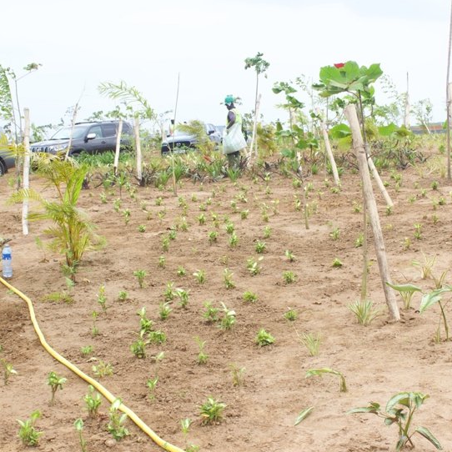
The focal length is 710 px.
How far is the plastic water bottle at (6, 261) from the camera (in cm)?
621.5
